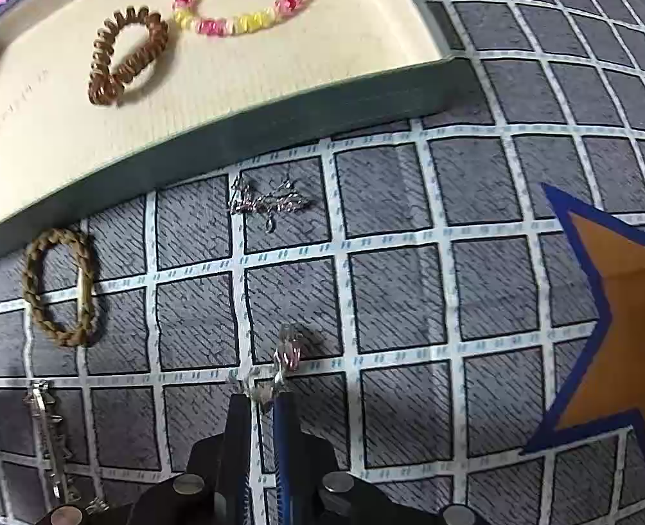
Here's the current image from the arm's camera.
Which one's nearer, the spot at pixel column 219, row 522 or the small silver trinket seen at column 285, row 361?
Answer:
The spot at pixel column 219, row 522.
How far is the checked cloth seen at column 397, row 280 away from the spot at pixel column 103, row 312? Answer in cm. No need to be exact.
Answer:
About 13 centimeters.
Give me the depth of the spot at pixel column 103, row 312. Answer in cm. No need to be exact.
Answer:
About 15 centimeters.
